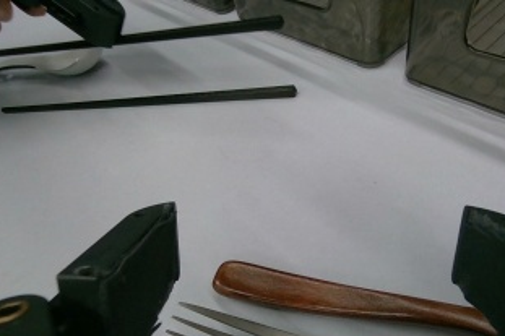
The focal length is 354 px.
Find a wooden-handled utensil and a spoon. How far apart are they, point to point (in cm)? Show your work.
Wooden-handled utensil: pixel (343, 296), depth: about 13.7 cm
Spoon: pixel (41, 65), depth: about 30.1 cm
Gap across the image: about 27.5 cm
Depth gap = 30.1 - 13.7 = 16.4 cm
Straight-line distance = sqrt(gap across the image^2 + depth gap^2) = sqrt(27.5^2 + 16.4^2) = 32.0 cm
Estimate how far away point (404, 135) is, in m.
0.191
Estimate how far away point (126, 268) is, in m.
0.068
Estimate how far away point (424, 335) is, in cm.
12.8
